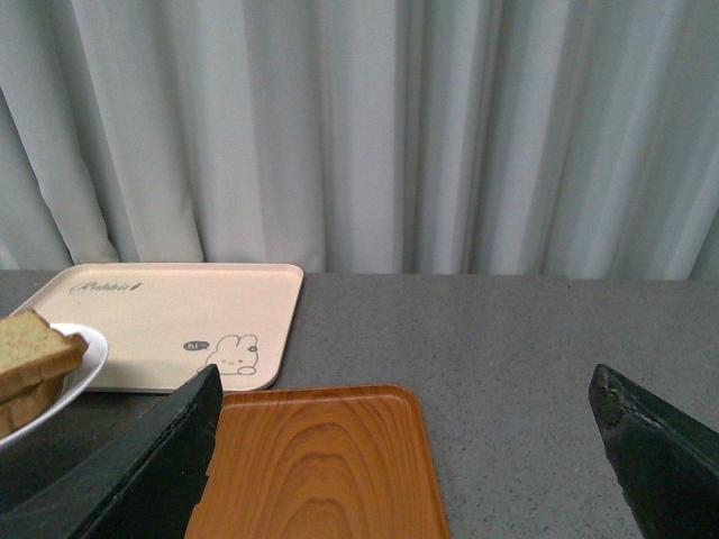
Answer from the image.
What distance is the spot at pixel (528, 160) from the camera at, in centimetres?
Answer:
61.6 centimetres
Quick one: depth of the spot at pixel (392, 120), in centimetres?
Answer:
58.6 centimetres
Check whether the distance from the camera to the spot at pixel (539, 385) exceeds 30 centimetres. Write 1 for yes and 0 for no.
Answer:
1
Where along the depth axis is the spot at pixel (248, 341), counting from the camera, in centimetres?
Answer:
55.8 centimetres
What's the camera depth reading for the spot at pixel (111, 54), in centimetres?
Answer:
53.1 centimetres
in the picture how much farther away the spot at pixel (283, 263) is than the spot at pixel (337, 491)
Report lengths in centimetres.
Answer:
32.0 centimetres
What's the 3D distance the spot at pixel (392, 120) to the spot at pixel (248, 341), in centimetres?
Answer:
34.0 centimetres
